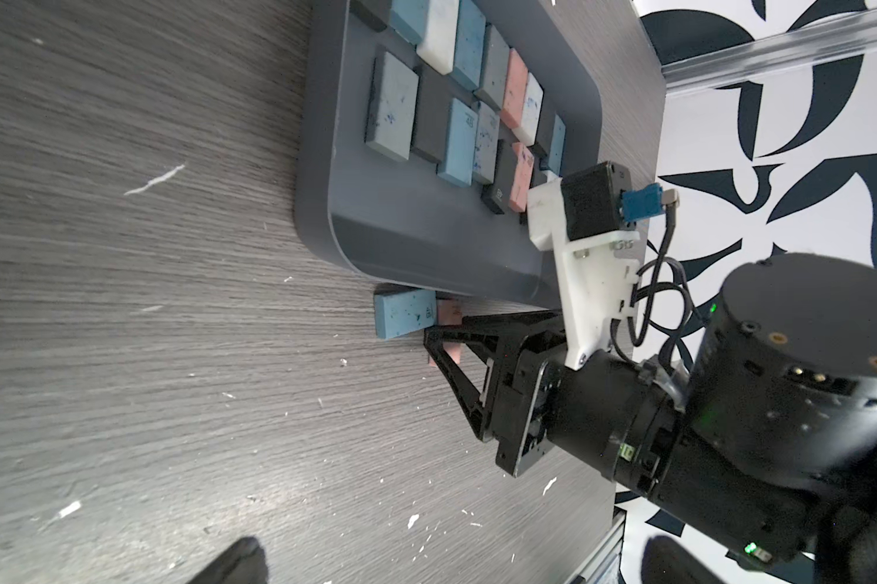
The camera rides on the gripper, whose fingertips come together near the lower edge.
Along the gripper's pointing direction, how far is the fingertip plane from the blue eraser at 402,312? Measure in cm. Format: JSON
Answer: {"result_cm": 16.1}
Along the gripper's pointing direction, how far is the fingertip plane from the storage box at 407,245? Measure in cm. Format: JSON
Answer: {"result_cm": 18.5}
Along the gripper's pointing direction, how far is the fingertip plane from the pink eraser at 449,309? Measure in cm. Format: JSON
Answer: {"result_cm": 20.1}
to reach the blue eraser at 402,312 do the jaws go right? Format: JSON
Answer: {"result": false}
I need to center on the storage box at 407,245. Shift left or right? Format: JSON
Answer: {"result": "left"}
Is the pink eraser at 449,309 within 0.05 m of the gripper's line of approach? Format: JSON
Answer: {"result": true}
